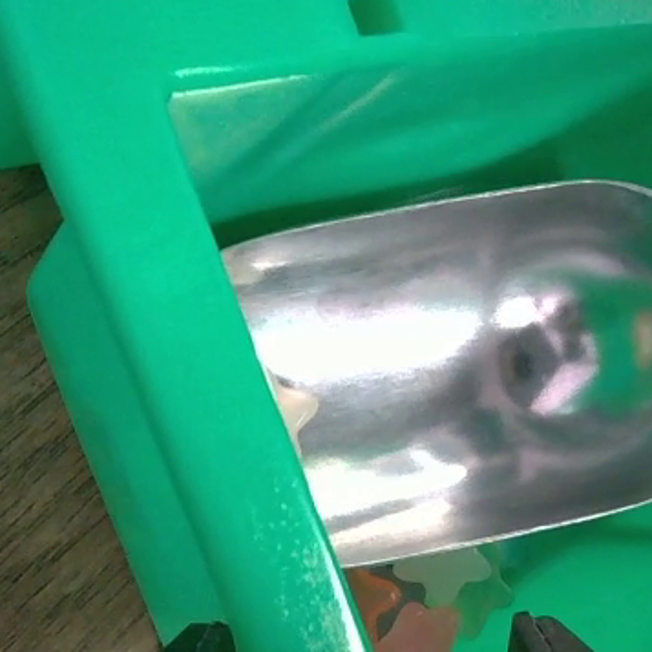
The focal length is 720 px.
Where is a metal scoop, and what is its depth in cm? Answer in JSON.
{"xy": [517, 360], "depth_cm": 13.0}
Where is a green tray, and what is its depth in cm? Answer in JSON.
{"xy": [201, 105], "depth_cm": 7.2}
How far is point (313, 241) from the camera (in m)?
0.116
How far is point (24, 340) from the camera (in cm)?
12.2
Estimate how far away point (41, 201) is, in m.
0.126
